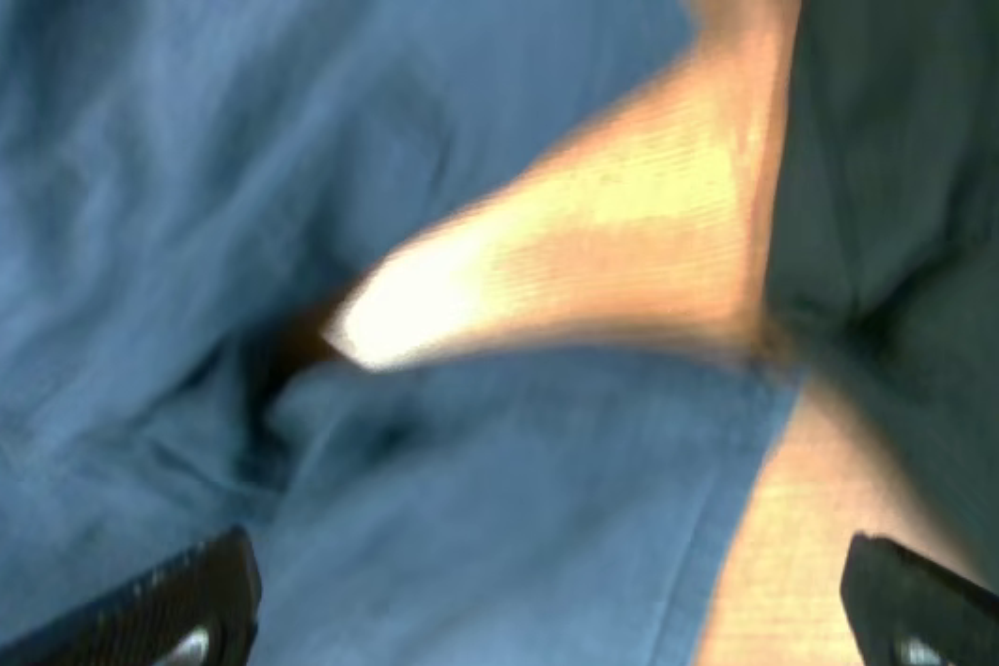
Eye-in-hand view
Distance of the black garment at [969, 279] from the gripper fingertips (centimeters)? About 13.4 cm straight-line.
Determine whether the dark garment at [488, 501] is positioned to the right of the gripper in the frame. nope
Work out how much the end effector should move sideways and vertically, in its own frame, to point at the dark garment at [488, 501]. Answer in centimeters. Move 2.7 cm left and 6.9 cm down.
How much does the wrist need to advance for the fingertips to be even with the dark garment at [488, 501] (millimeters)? Looks like 98 mm.
